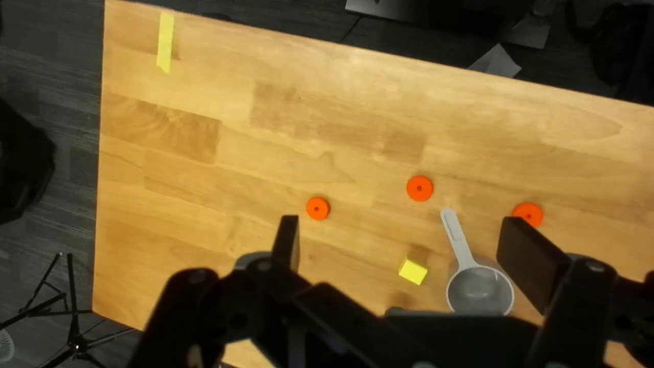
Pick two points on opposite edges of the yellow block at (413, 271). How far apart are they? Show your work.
Real size ≈ 3.6 cm
Edges: (401, 266), (424, 277)
Size in the image = √((424 − 401)² + (277 − 266)²) = 25 px
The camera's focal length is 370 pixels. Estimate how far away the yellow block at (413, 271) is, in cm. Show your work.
Distance from the camera = focal length × real size ÷ size in the image = 370 × 3.6 ÷ 25 = 53.3 cm
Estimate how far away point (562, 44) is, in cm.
109.6
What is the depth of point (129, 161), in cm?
65.7
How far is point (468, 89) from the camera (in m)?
0.50
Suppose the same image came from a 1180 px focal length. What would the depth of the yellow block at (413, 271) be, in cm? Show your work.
Distance from the camera = focal length × real size ÷ size in the image = 1180 × 3.6 ÷ 25 = 169.9 cm
